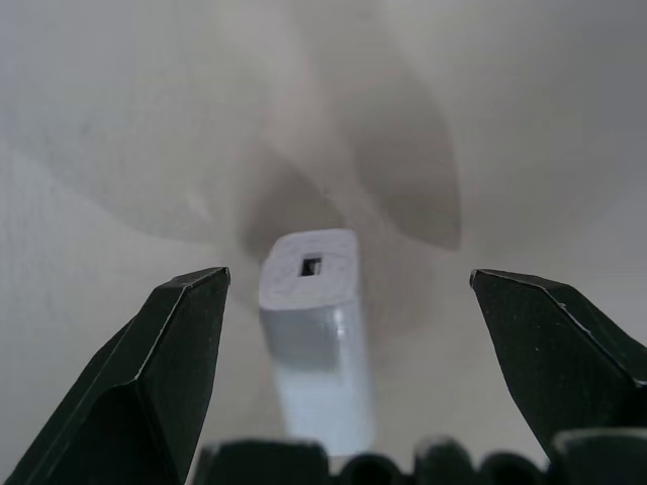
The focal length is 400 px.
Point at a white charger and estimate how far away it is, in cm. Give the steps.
Position in the image: (314, 334)
Endpoints: (268, 349), (365, 340)
Span in pixels = sqrt((365 - 268)^2 + (349 - 340)^2) = 97 px
Real span ≈ 2.3 cm
Distance from the camera = focal length * real span / span in pixels = 400 * 2.3 / 97 = 9.5 cm
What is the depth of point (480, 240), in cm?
11.3
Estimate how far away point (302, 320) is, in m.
0.089
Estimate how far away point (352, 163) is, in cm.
10.5
